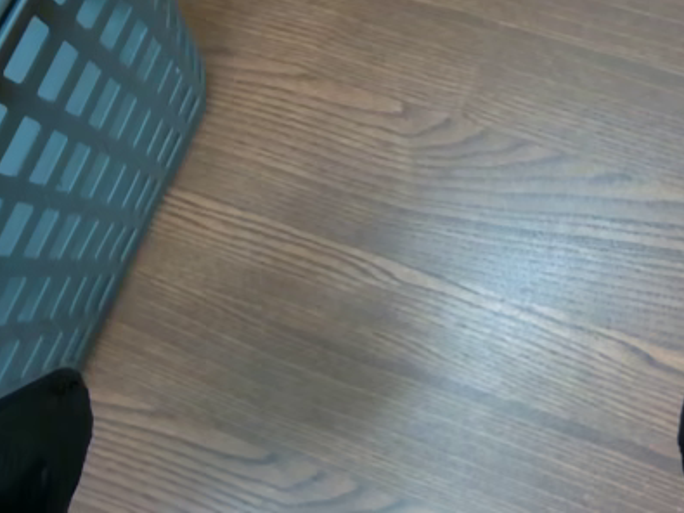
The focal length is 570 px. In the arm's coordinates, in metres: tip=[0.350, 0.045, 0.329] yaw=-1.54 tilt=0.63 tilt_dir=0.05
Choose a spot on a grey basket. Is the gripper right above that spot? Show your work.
Grey basket: at (12, 70)
Spot straight below the gripper: (378, 326)
Offset right in the image ≈ -0.144 m
Offset up in the image ≈ 0.103 m
Image right, in the arm's axes = (cos(yaw), sin(yaw)) = (cos(-1.54), sin(-1.54)) = (0.031, -1.000)
Image up, in the arm's axes = (-sin(yaw), cos(yaw)) = (1.000, 0.031)
Move = offset right × image right + offset up × image up = -0.144 × (0.031, -1.000) + 0.103 × (1.000, 0.031) = (0.099, 0.147) m
Goal = tip + move = (0.350, 0.045) + (0.099, 0.147) = (0.449, 0.192) m
Length of the move = √(0.099² + 0.147²) = 0.177 m
Lined up (within 0.02 m)? 0.177 ≥ 0.02, so no
